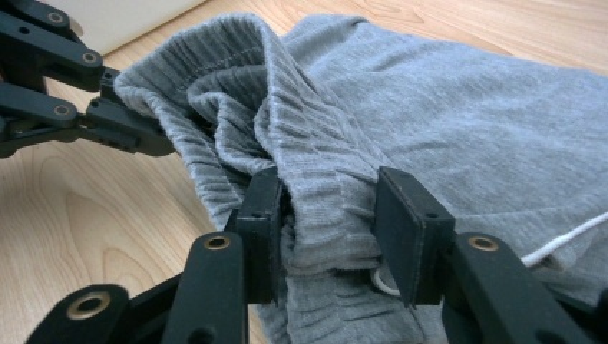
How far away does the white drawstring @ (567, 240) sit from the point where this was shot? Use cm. 10.2
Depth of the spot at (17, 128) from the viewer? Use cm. 12.0
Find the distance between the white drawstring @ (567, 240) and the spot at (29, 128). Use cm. 20.1
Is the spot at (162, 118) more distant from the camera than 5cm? yes
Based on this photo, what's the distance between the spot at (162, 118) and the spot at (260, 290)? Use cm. 8.4
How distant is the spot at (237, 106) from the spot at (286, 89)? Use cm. 3.0
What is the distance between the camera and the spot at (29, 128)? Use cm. 12.2
